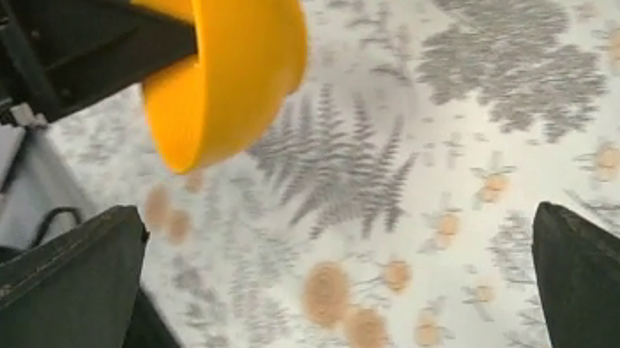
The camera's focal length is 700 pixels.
In a 1x2 grid whose cells are indexed by decreasing x, which cell contains the yellow-orange bowl near (214, 99), column 0 or column 1?
[a] column 0
[b] column 1
Answer: [b]
Which side edge of the image, right or left, would the yellow-orange bowl near (214, 99) reach if pushed sideways along the longest route out?
[a] right
[b] left
Answer: [a]
